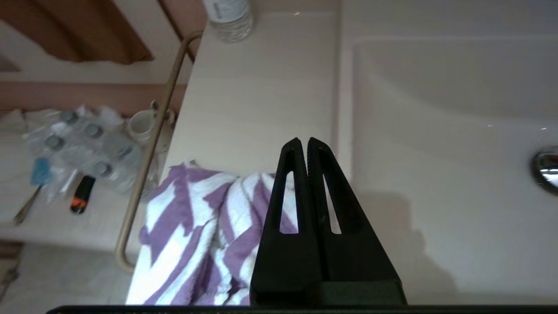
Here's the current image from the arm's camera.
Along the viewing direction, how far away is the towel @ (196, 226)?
0.289 metres.
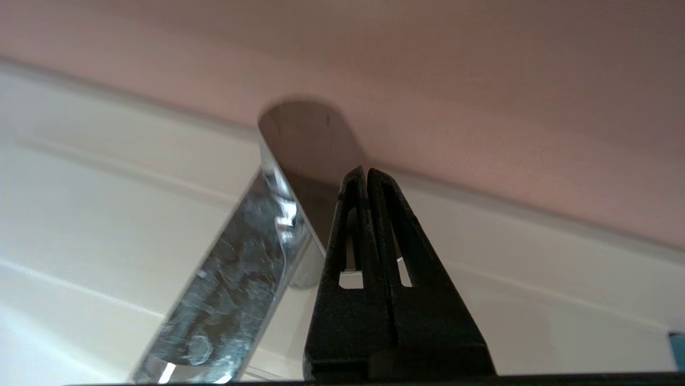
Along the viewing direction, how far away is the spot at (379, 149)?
0.241 metres.
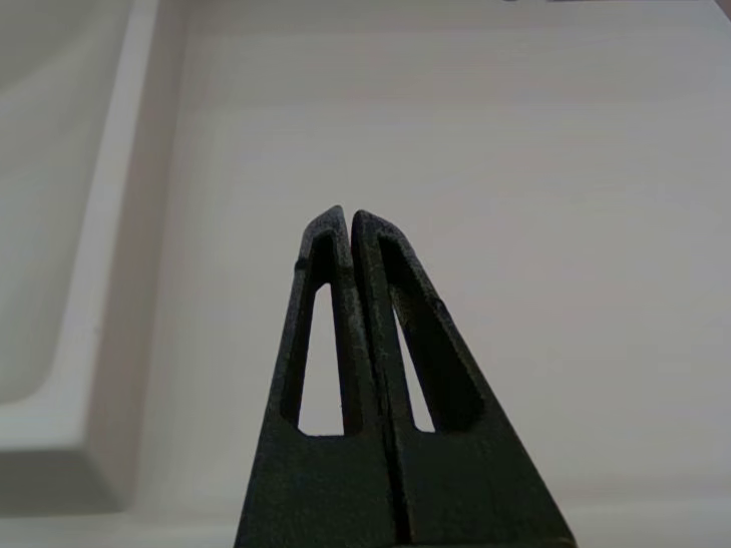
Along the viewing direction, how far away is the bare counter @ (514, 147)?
0.371 metres.
